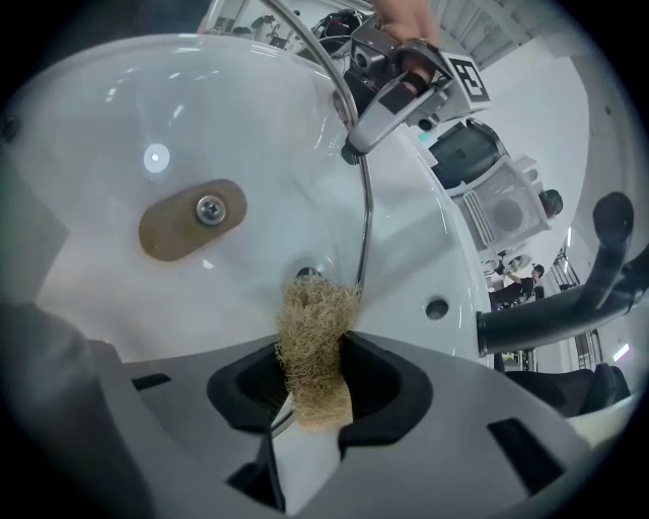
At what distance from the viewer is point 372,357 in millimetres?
69

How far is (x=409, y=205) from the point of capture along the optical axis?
0.24 m

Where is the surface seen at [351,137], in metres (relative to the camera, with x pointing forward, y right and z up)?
(0.106, 0.024, 0.098)

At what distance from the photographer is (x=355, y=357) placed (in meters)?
0.08

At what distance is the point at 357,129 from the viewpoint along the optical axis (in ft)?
0.33

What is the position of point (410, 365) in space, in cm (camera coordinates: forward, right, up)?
(5.9, 4.2, -5.2)

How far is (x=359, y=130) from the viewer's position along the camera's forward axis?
10.1 centimetres

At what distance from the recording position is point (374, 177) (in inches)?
9.34

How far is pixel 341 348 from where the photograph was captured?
0.09 meters

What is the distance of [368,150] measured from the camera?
0.11 metres

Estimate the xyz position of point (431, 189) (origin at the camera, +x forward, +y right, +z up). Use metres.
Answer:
(0.228, 0.196, 0.122)

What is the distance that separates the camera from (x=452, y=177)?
902 millimetres
